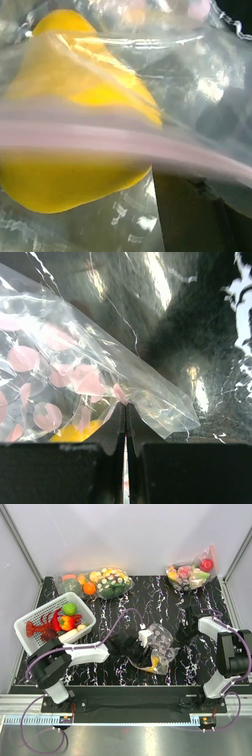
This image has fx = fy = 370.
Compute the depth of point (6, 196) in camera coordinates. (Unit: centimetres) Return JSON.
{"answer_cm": 18.3}
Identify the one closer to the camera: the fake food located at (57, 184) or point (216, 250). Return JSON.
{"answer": "point (216, 250)"}
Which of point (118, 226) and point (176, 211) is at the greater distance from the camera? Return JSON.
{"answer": "point (118, 226)"}
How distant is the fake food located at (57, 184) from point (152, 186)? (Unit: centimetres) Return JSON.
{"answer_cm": 10.1}
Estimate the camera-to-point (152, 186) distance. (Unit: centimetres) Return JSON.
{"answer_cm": 23.1}
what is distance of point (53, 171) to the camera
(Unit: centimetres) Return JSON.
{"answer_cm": 13.8}
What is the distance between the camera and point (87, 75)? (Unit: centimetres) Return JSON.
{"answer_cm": 14.9}
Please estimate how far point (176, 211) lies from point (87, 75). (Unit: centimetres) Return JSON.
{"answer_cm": 6.5}
